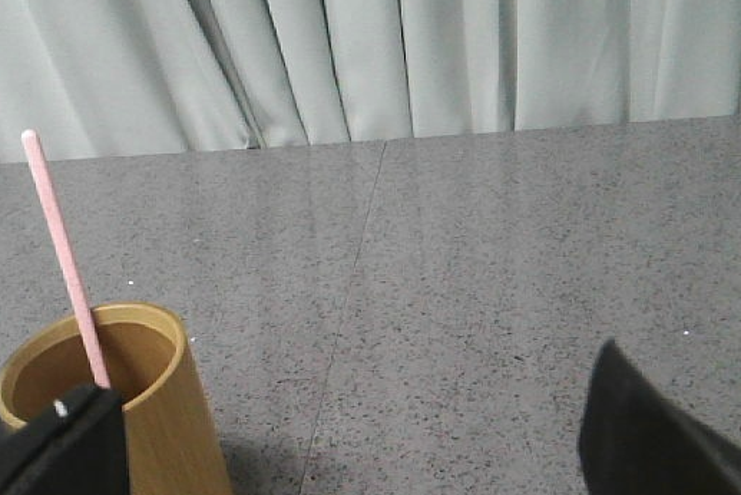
Q1. After going 300 millimetres forward, am I still short of the holder at pixel [154, 482]? Answer yes or no.
A1. No

Q2. Gripper vs the holder at pixel [154, 482] in the camera picture: move up or move down to point straight at it?
A2. Down

Q3. How far to the left or right of where the gripper is pointing is the chopstick at pixel [65, 260]? A rough figure will do.
A3. Left: 117 millimetres

